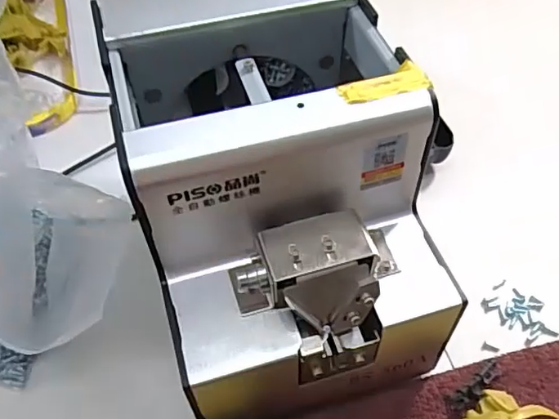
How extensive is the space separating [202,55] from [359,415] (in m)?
0.198

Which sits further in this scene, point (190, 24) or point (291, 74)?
point (291, 74)

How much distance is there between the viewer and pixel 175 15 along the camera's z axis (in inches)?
10.41

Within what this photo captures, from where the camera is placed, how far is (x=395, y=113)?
8.67 inches

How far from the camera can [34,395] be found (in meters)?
0.297

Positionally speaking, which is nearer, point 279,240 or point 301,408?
point 279,240

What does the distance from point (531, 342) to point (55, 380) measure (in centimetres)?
26.9

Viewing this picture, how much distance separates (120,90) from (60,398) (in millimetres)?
173

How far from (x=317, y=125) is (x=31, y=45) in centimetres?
35.2

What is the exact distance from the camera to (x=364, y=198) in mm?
269

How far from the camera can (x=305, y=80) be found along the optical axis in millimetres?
298

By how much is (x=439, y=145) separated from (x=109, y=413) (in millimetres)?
265

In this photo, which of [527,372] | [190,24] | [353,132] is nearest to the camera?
[353,132]

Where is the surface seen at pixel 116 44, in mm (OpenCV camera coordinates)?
(-73, -74, 253)

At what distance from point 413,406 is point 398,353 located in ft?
0.116

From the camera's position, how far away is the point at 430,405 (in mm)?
280

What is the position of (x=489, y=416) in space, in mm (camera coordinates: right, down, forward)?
(102, 100, 256)

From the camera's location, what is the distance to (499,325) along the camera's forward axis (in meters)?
0.314

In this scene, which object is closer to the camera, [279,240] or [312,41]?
[279,240]

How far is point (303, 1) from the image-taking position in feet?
0.878

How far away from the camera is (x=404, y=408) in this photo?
10.92 inches

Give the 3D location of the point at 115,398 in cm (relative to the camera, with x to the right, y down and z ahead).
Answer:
(-9.0, 10.4, 30.0)

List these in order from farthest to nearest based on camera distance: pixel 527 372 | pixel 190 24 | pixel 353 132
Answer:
pixel 527 372 → pixel 190 24 → pixel 353 132
